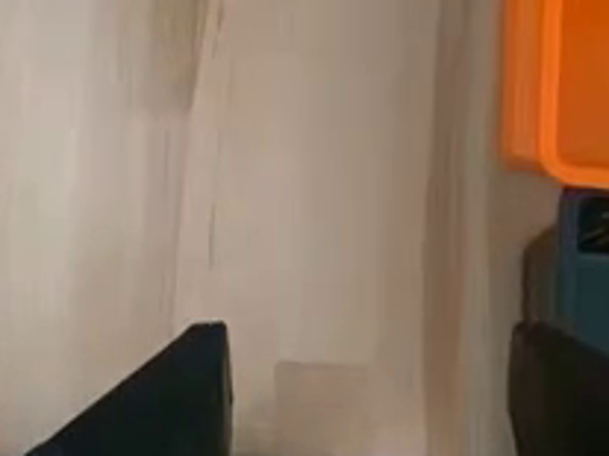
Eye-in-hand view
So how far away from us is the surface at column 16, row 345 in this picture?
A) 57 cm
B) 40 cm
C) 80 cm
B
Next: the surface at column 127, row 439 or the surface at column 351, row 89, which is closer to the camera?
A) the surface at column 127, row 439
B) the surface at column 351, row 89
A
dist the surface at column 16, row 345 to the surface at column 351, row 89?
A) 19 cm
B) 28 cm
A
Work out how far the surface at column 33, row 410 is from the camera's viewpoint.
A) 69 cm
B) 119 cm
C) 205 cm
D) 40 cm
D
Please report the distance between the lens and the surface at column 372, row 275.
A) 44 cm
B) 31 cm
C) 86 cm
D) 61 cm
A
